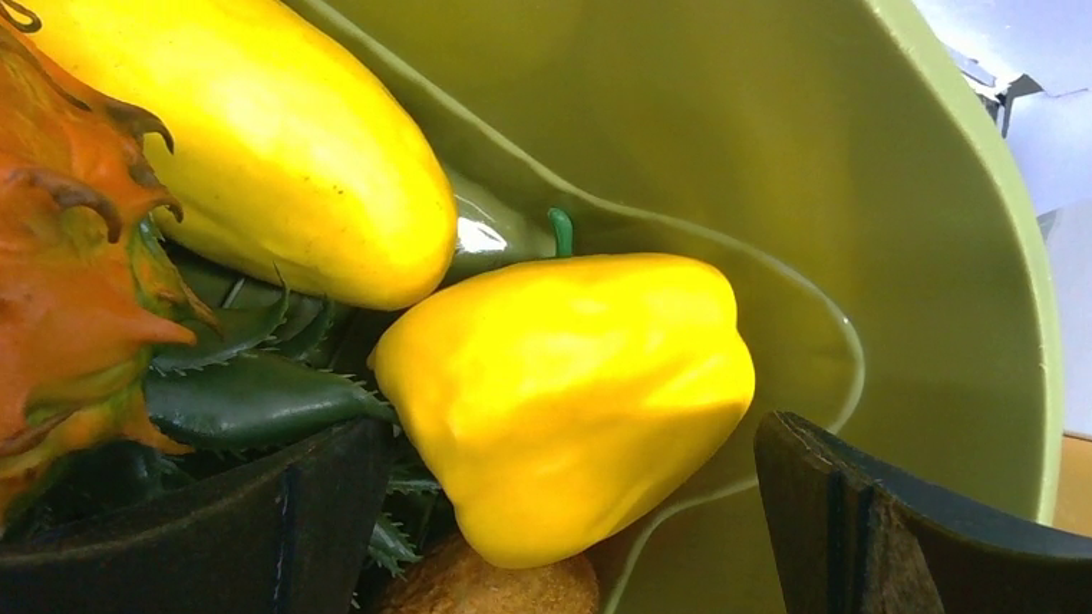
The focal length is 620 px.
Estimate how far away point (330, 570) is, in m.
0.114
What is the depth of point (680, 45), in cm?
12.3
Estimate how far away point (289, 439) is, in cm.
13.0
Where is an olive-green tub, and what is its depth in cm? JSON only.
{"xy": [759, 135], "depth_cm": 13.1}
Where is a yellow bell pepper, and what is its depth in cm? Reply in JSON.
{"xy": [566, 369], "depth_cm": 13.1}
